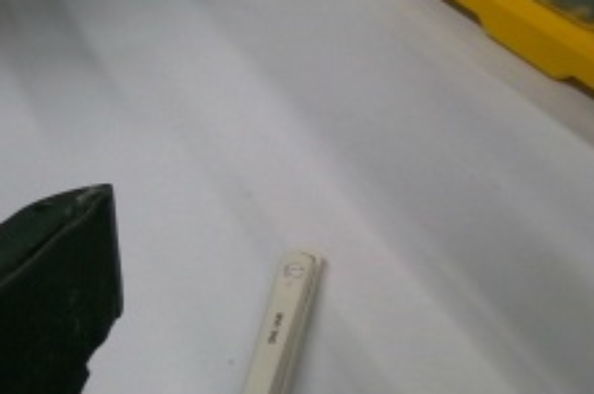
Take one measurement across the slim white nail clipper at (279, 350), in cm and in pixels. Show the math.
True size ≈ 1.4 cm
Opposite edges: (254, 344), (295, 355)
Size in pixels = sqrt((295 - 254)^2 + (355 - 344)^2) = 42 px
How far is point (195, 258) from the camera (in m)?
0.22
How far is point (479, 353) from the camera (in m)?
0.19
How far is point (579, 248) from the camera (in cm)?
21.5
